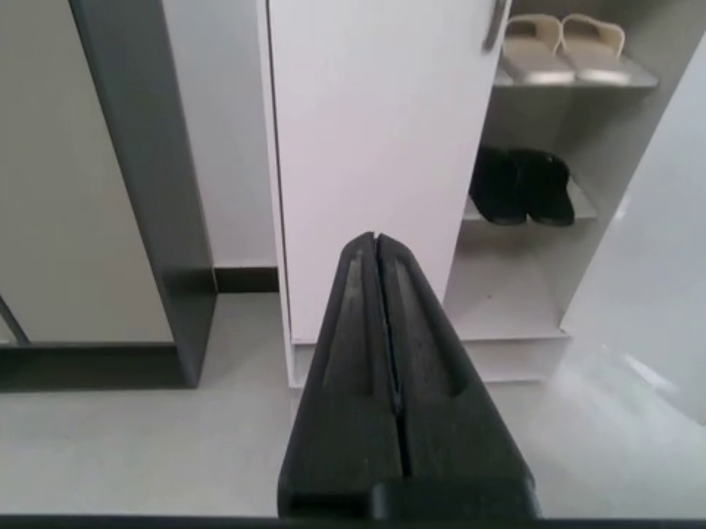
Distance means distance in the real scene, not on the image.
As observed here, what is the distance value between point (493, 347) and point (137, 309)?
70.4cm

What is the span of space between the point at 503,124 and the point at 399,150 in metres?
0.43

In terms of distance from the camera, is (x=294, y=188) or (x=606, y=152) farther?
(x=606, y=152)

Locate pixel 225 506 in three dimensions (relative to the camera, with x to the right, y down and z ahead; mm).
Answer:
(-226, 425, 832)

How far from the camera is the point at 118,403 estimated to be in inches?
37.99

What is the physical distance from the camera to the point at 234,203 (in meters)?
1.06

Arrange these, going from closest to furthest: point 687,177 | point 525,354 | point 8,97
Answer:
point 8,97
point 687,177
point 525,354

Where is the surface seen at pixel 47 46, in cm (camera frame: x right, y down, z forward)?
(-34.4, -24.5, 53.0)

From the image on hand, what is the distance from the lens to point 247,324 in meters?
1.12

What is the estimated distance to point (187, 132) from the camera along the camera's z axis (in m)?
0.94

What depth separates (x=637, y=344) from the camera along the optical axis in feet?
2.77

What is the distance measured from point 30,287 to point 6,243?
0.09 metres

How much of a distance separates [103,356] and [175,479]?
0.971 feet

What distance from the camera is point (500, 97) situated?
95.3cm

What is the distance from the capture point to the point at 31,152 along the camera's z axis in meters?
0.61

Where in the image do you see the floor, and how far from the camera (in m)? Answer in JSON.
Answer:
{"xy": [88, 440], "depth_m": 0.908}

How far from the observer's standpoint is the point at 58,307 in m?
0.81

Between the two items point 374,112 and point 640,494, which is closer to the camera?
point 374,112
